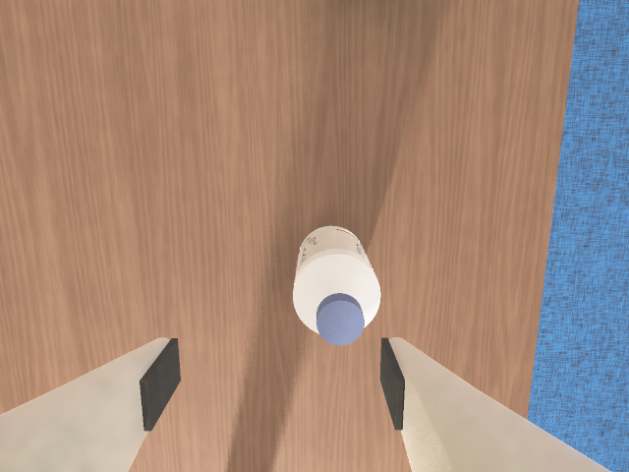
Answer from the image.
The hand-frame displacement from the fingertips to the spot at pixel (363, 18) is 5 cm right, 18 cm up and 27 cm forward.
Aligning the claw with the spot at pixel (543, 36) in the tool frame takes 21 cm right and 16 cm up.
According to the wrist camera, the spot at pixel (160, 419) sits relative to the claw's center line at 22 cm down.
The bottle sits 15 cm from the gripper's fingertips.
